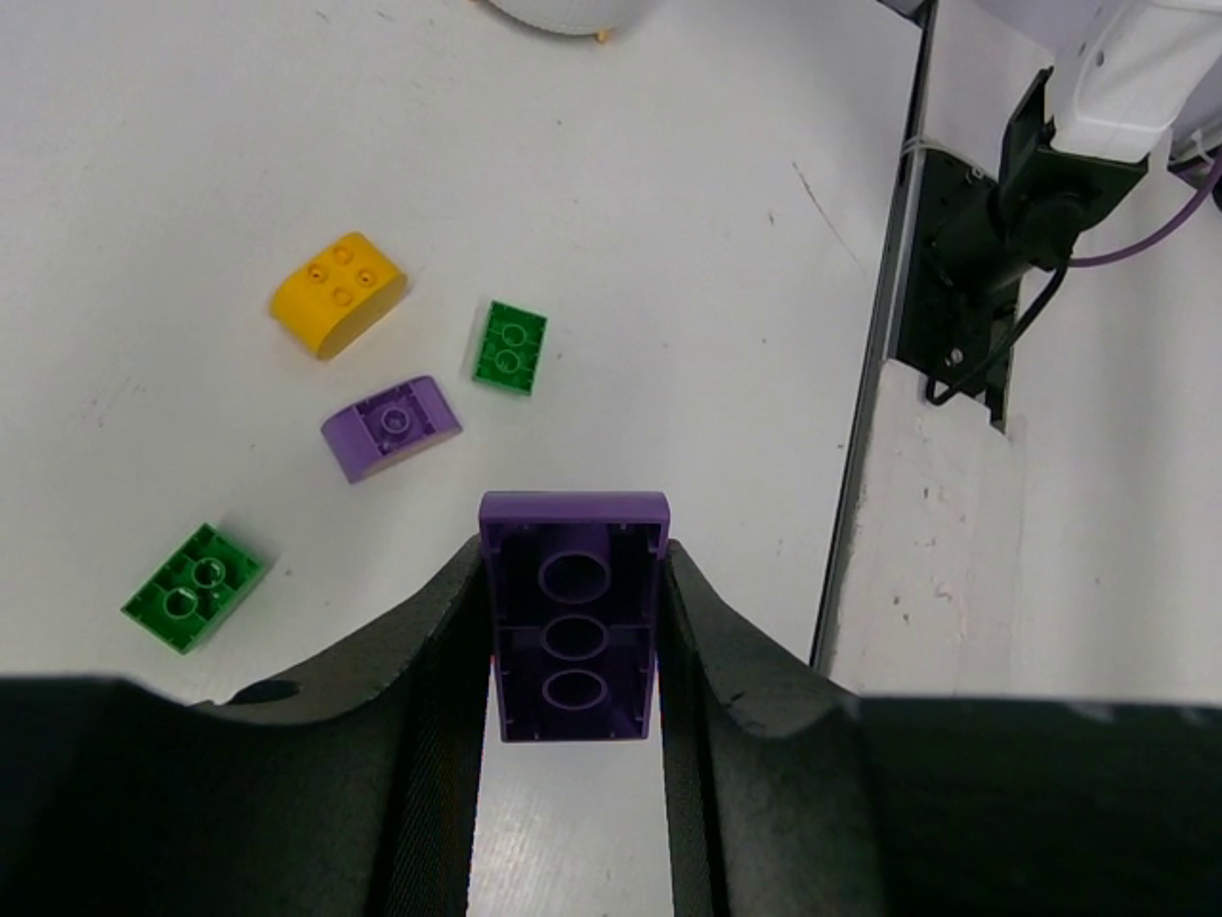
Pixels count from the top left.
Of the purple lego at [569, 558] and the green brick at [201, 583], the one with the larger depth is the green brick.
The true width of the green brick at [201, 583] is 3.3 cm.
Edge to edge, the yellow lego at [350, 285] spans 5.8 cm.
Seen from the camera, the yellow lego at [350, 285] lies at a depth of 36.0 cm.
